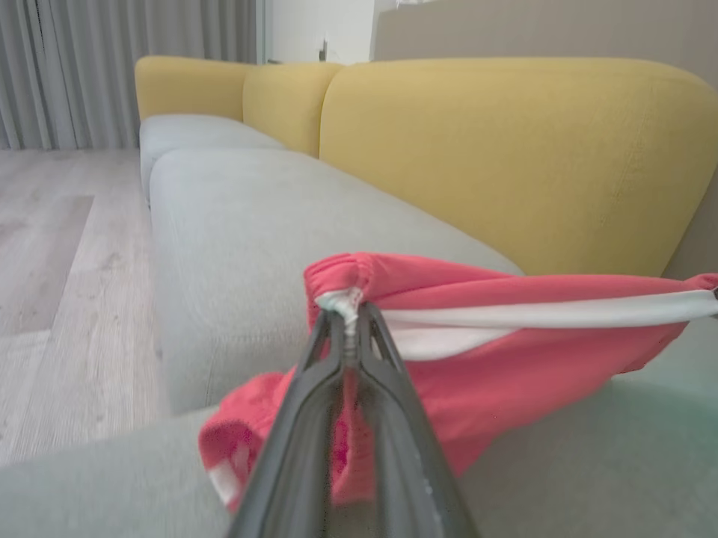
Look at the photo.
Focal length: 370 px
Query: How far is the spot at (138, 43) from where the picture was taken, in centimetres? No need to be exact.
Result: 264 centimetres, roughly.
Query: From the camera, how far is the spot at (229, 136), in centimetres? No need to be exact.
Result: That's 158 centimetres.
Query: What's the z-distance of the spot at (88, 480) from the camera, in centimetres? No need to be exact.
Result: 19 centimetres or so.
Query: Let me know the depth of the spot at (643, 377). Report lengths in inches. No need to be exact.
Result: 13 inches from the camera.
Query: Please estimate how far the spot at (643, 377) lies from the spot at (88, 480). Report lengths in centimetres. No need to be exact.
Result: That's roughly 43 centimetres.
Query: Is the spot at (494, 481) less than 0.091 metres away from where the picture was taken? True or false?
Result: False
